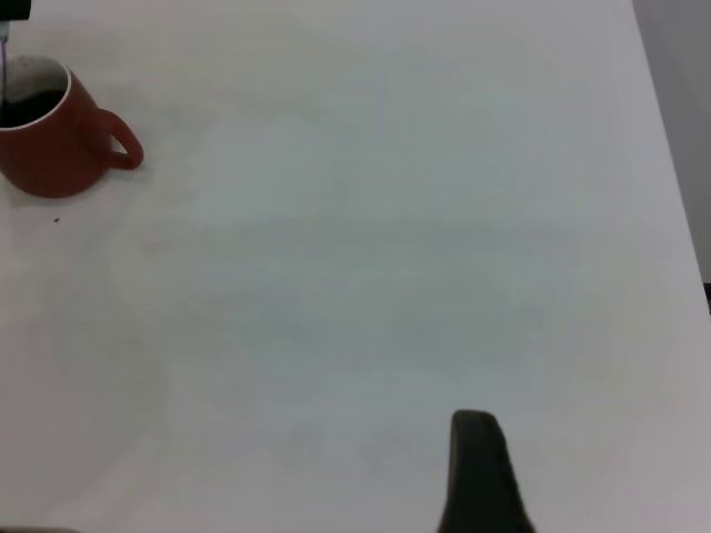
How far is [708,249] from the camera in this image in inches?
33.25

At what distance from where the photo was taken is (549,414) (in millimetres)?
485

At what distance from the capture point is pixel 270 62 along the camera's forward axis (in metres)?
0.66

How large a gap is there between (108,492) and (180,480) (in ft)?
0.16

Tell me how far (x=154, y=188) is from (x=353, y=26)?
10.54 inches

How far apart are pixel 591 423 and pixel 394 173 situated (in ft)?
0.85

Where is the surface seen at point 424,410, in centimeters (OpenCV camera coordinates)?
(5.4, 9.9, 48.6)

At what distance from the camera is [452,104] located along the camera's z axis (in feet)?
2.08

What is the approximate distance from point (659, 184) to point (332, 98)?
11.83 inches

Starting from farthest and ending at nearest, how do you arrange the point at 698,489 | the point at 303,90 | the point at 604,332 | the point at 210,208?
1. the point at 303,90
2. the point at 210,208
3. the point at 604,332
4. the point at 698,489

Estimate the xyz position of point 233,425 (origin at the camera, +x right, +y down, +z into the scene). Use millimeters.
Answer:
(-82, 109, 480)

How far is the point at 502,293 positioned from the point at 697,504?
0.19 meters

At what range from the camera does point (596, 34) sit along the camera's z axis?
68.1 cm

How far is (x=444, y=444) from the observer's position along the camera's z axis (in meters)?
0.47

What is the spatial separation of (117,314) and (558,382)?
336 millimetres

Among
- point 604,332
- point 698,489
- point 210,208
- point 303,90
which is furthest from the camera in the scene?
point 303,90

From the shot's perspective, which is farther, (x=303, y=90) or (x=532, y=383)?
(x=303, y=90)

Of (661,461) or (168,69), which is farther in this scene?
(168,69)

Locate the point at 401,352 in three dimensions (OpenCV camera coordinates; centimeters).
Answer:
(3.9, 6.1, 50.8)

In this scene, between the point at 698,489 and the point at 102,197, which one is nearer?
the point at 698,489

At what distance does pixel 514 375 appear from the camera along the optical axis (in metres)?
0.50

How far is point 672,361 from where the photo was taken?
0.51 m

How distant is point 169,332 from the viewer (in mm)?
516
